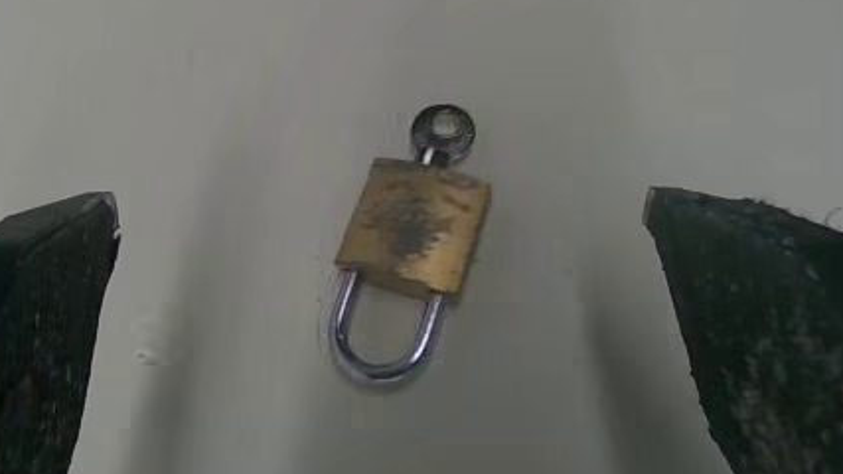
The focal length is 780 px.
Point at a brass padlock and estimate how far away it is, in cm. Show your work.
Position in the image: (413, 228)
Edge pixels: (356, 380), (461, 112)
Apparent size = √((461 − 356)² + (380 − 112)²) = 288 px
Actual size ≈ 5.8 cm
Depth = focal length × actual size ÷ apparent size = 780 × 5.8 ÷ 288 = 15.7 cm
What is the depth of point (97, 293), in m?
0.098
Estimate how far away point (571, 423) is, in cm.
12.7
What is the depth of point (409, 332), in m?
0.143
